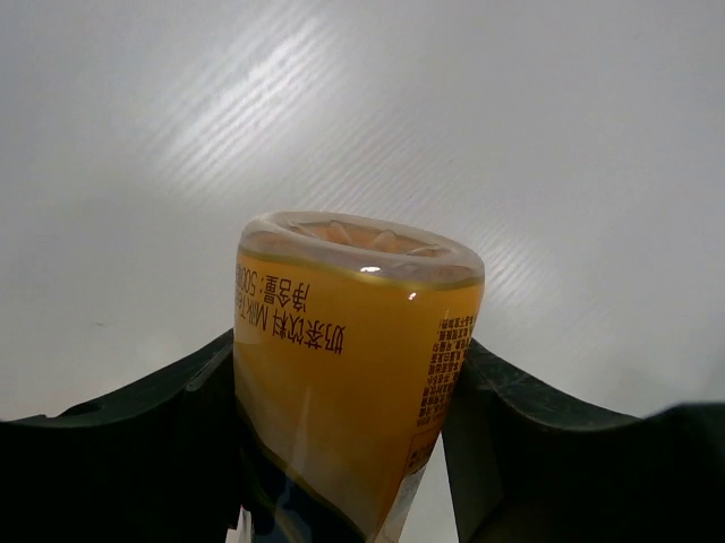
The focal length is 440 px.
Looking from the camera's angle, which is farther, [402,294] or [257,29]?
[257,29]

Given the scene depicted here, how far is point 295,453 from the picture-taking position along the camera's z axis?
96 mm

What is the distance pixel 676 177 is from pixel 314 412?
0.277 m

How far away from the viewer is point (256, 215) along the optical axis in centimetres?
22.1

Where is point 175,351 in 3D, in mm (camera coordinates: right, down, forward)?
(-96, 37, 222)

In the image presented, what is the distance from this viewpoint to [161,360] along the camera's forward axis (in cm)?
22.1

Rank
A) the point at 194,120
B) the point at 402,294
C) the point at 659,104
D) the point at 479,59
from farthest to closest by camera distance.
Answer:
the point at 659,104
the point at 479,59
the point at 194,120
the point at 402,294

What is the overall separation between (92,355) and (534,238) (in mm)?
240

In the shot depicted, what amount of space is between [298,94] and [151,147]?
0.075 metres

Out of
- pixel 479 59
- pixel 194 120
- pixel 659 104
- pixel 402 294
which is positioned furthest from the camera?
pixel 659 104

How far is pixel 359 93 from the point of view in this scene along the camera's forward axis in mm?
223

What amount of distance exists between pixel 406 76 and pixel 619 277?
17.2 cm

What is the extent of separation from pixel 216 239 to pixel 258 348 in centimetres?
13.9

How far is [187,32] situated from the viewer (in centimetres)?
20.5

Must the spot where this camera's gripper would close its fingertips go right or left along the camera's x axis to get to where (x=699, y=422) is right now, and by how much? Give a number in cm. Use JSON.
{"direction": "right", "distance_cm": 3.1}

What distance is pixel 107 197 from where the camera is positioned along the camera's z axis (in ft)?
0.680

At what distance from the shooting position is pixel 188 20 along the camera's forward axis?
0.670ft

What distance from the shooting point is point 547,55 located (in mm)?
239

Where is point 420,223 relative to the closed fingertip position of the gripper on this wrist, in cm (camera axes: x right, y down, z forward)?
(3.5, -4.5, 8.8)

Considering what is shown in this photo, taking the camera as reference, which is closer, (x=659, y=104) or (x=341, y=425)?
(x=341, y=425)

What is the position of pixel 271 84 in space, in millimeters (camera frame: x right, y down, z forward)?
(-46, -94, 215)

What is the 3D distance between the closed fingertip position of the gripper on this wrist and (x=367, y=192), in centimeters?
10.1

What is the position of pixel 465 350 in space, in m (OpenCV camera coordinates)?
(0.023, 0.017, 0.104)

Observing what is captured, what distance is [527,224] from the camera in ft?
0.817

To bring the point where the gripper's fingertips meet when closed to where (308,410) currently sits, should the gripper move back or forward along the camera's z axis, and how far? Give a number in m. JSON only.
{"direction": "back", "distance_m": 0.058}

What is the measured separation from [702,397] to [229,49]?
35.3 cm

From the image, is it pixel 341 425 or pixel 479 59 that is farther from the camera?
pixel 479 59
